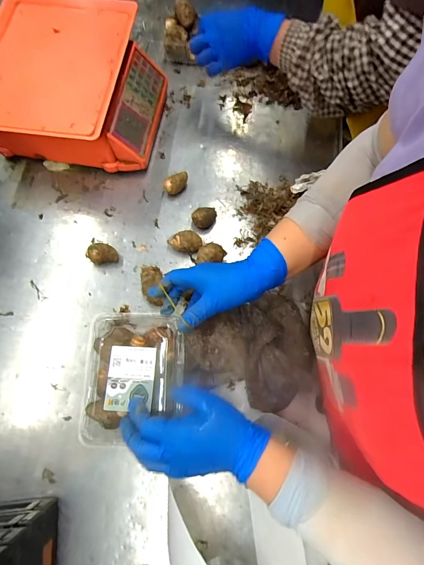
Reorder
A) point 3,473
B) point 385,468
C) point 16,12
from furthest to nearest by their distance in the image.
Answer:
point 16,12
point 3,473
point 385,468

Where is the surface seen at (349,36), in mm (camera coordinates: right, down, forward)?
(184, -334, 426)

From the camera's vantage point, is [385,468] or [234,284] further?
[234,284]

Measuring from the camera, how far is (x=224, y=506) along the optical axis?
0.439m

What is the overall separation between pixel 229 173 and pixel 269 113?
168 millimetres

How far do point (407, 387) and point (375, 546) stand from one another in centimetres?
18.3

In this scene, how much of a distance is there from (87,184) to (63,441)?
0.433 m

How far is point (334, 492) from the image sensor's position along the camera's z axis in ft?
1.008

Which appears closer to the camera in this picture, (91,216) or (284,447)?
(284,447)

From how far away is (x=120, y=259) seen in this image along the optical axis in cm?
54.4

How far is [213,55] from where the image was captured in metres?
0.535

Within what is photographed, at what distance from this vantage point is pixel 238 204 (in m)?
0.572

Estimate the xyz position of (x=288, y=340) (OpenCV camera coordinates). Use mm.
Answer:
(111, 83, 473)

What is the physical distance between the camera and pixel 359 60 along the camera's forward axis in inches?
16.55

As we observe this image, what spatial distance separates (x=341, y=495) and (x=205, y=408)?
0.486 ft

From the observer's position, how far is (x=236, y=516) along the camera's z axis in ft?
1.434

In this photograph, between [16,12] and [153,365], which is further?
[16,12]

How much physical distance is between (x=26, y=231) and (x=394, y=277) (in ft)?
1.901

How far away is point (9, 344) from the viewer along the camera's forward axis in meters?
0.497

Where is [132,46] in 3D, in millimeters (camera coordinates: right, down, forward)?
(-146, -433, 562)

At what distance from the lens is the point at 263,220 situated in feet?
1.820

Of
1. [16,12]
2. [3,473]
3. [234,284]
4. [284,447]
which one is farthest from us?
[16,12]

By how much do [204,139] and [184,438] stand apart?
0.522 m
